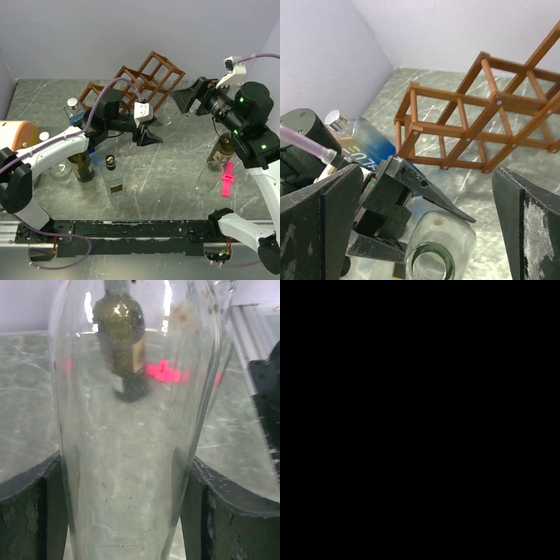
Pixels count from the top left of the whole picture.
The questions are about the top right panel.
- Distance between end-effector fingertips and the wine rack at (498, 100) (m)?
- The straight-line distance between the gripper tips and the wine rack at (498, 100) is 0.30 m.
